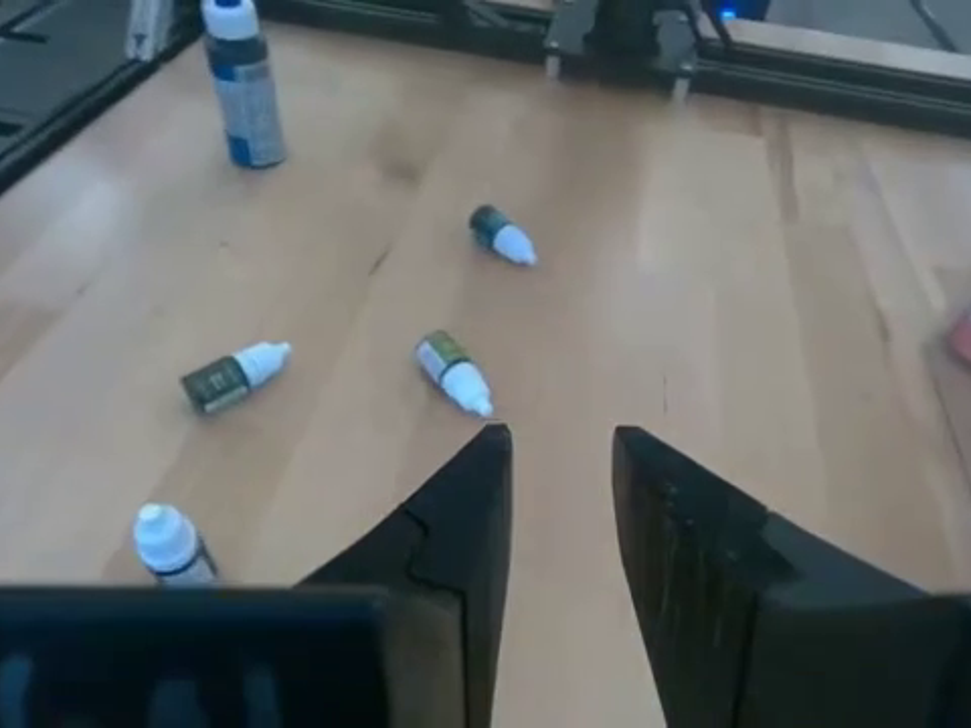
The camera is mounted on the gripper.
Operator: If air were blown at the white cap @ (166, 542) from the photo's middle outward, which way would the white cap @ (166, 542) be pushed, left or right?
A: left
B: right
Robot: A: left
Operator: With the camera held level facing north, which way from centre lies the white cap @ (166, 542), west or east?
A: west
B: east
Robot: A: west
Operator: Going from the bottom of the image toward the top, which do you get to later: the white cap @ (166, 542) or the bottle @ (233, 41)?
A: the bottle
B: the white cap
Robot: A: the bottle
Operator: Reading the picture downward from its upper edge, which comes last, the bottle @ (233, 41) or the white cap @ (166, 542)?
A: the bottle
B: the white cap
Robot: B: the white cap
